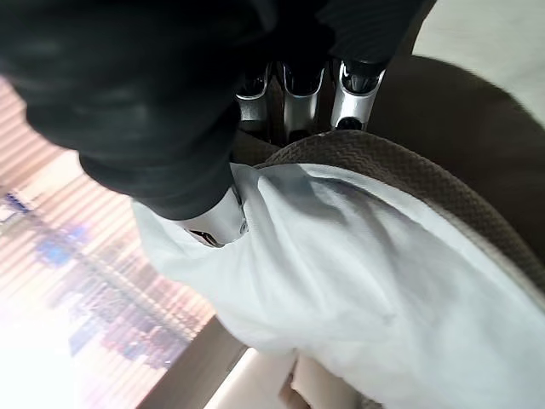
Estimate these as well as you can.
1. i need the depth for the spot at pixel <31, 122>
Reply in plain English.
The distance between the lens and the spot at pixel <31, 122> is 6.1 cm.
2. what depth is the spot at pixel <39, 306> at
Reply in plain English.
Along the camera's viewing axis, the spot at pixel <39, 306> is 88.7 cm out.
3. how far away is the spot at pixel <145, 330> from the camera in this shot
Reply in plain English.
Relative to the camera, the spot at pixel <145, 330> sits at a depth of 103.1 cm.
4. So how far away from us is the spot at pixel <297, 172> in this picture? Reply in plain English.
The camera sees the spot at pixel <297, 172> at a depth of 10.0 cm.
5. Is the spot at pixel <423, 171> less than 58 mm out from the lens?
No
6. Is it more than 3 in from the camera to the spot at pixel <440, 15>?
Yes
